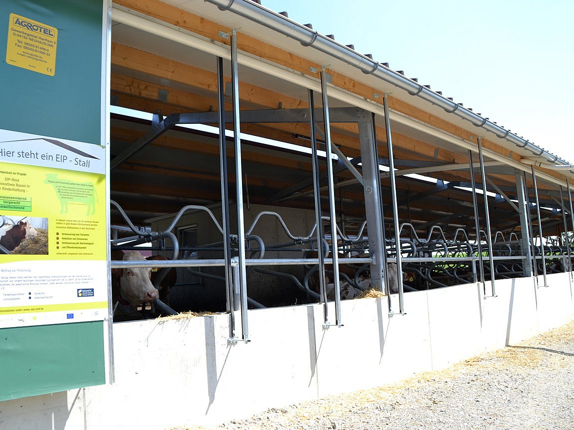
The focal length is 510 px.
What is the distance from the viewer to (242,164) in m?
8.80

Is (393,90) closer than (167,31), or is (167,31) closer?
(167,31)

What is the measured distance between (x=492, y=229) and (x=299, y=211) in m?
13.9

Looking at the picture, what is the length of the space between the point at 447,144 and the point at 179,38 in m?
5.50

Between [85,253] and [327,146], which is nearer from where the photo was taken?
[85,253]

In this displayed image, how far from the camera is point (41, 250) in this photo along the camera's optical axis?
2756mm

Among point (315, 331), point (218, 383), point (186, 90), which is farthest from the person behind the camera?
point (186, 90)

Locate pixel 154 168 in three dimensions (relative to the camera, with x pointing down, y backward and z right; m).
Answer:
(-0.75, -8.13, -2.11)

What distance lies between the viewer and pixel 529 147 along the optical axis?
818 cm

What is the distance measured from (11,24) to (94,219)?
46.9 inches

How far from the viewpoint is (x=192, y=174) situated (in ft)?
28.1

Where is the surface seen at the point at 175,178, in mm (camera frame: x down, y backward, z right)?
(-653, -8985, -1962)

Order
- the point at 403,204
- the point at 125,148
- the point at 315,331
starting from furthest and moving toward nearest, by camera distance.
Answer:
the point at 403,204
the point at 125,148
the point at 315,331

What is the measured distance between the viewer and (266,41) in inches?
171

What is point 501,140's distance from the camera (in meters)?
7.98

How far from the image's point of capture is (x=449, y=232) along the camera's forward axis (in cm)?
2105

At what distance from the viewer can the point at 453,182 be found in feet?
35.7

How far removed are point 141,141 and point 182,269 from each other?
4223 mm

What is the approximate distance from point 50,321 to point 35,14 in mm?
1774

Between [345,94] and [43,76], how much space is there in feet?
10.8

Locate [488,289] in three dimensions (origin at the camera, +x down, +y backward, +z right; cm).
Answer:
(113, -781, 304)

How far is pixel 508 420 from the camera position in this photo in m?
4.13
